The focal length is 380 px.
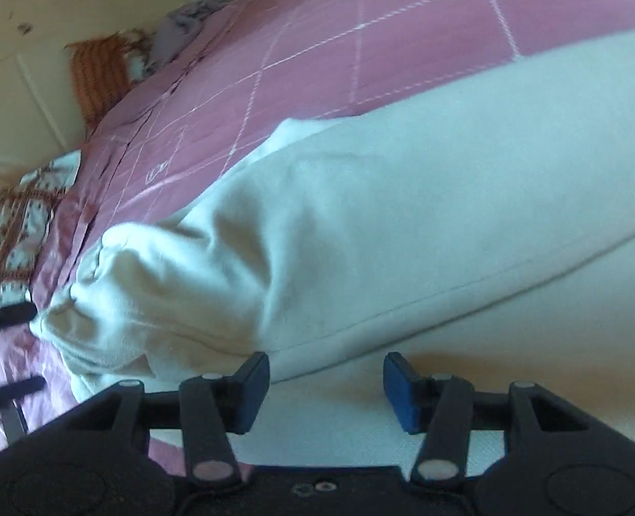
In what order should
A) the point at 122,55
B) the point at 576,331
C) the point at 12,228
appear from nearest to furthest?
1. the point at 576,331
2. the point at 12,228
3. the point at 122,55

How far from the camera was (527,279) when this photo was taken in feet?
0.46

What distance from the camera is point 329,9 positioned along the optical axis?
0.51 meters

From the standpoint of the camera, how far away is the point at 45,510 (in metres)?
0.04

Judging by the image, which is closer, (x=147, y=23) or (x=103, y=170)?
(x=103, y=170)

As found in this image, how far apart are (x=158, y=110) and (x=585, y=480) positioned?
84.7cm

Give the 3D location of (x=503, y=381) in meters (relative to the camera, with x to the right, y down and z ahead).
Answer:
(0.070, 0.046, 0.128)

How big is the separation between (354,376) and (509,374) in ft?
0.21

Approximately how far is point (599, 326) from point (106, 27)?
1537 mm

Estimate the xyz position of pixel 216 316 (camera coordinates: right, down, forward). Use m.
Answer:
(-0.054, 0.031, 0.199)

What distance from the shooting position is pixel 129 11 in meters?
1.13

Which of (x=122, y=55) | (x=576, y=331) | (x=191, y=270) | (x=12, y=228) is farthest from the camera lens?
(x=122, y=55)

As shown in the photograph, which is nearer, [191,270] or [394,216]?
[394,216]

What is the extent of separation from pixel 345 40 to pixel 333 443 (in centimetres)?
43.7

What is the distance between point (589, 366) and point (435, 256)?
0.271ft

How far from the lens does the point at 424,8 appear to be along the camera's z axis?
0.36 meters

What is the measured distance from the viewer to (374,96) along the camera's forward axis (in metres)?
0.33

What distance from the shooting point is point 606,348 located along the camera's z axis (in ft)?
0.39

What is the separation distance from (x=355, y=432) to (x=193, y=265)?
0.435ft

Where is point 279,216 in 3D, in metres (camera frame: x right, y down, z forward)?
(-0.021, -0.023, 0.212)

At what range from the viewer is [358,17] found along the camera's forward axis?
1.410 ft

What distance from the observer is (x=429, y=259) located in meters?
0.16
